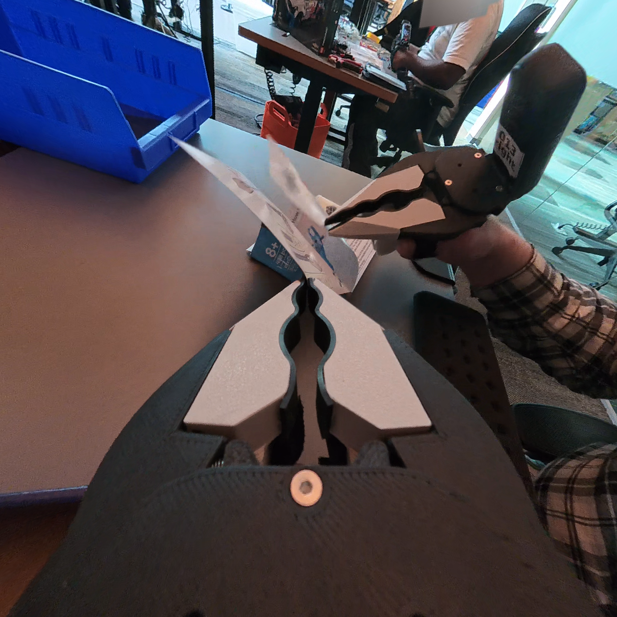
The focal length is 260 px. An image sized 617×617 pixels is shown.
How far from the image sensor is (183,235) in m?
0.301

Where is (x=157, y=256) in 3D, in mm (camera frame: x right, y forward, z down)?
(-160, 275, -55)

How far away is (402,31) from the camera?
1.421m

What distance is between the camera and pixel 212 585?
0.039m

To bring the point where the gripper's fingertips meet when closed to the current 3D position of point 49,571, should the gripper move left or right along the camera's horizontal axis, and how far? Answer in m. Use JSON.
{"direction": "left", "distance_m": 0.043}

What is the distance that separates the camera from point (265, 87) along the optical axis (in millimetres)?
2622

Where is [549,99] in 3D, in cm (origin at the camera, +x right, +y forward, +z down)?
(14.5, 15.6, -12.6)

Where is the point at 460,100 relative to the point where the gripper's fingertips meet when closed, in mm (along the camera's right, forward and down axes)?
(880, 1349, -1193)

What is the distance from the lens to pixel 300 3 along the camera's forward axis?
1.165 metres

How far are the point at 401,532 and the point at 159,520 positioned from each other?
42 millimetres

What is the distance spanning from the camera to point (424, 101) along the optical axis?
144.1 cm

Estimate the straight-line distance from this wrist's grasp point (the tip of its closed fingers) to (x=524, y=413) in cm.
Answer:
45.8

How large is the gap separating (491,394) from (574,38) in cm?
417.6

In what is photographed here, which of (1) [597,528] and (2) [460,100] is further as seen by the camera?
(2) [460,100]

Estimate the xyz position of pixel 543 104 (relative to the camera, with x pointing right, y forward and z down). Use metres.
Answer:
(0.144, 0.158, -0.125)

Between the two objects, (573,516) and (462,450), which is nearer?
(462,450)

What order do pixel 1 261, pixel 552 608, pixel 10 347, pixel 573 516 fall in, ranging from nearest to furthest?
pixel 552 608 < pixel 10 347 < pixel 1 261 < pixel 573 516

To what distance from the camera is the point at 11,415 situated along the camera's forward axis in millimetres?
172

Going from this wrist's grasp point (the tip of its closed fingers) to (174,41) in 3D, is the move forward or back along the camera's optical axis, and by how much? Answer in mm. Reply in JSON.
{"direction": "forward", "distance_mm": 211}

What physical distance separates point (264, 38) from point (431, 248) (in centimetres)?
144.6

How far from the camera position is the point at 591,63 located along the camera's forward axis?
7.954 ft

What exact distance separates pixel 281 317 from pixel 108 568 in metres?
0.075

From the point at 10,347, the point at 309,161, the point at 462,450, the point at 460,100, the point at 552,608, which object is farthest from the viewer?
the point at 460,100

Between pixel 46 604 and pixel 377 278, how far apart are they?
347 millimetres

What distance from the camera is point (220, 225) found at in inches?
12.84

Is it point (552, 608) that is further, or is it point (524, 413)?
point (524, 413)

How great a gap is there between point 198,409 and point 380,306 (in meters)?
0.281
